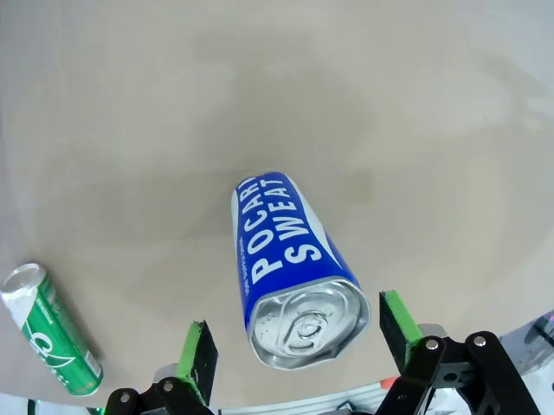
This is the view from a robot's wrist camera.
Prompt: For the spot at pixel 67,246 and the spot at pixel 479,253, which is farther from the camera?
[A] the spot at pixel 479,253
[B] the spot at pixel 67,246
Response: [A]

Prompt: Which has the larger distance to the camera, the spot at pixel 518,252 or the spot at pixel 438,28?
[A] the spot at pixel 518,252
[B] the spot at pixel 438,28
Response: [A]

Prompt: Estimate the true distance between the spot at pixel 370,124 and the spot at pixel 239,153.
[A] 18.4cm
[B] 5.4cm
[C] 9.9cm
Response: [C]

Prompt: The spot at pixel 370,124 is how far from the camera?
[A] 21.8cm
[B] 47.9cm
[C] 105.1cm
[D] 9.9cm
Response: [A]

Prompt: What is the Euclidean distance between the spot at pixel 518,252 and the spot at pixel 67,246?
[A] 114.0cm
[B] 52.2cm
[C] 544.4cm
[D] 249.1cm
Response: [B]

